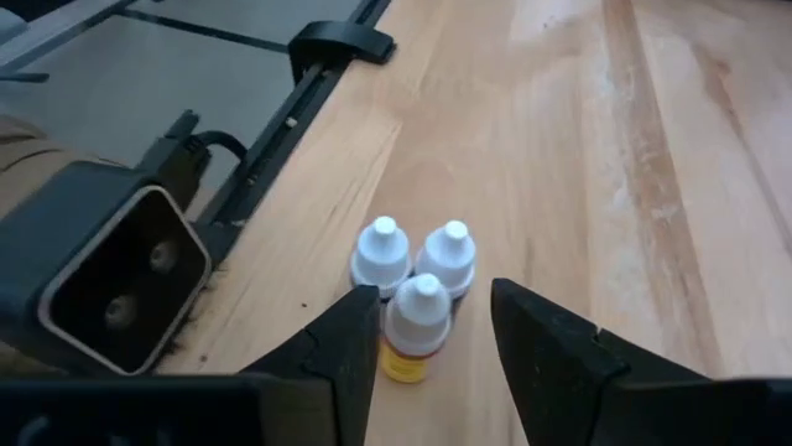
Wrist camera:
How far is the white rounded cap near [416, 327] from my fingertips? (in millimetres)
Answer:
12
